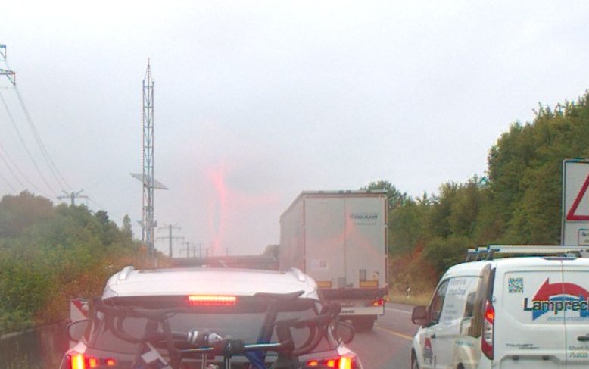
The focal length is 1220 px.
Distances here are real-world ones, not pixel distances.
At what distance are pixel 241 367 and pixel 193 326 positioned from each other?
1.44 ft

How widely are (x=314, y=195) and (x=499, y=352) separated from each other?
79.5 ft

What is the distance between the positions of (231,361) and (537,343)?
6.82 metres

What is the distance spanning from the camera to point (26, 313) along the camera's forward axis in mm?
17031

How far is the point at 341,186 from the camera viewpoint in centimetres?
3625

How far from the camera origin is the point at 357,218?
36.4m

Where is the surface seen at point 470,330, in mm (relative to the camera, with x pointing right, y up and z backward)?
(1886, -1498, -13153)

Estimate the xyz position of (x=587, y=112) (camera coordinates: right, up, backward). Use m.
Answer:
(15.98, 3.72, -68.19)

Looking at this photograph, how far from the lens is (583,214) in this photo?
24761mm

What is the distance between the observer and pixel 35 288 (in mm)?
17728

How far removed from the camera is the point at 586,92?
226 feet

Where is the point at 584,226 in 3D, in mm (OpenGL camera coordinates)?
(5805, -818, -24744)

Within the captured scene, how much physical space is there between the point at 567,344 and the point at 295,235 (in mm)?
28193

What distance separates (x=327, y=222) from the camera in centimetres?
3633

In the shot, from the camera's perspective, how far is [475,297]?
13.3 m

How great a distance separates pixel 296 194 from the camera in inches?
1435
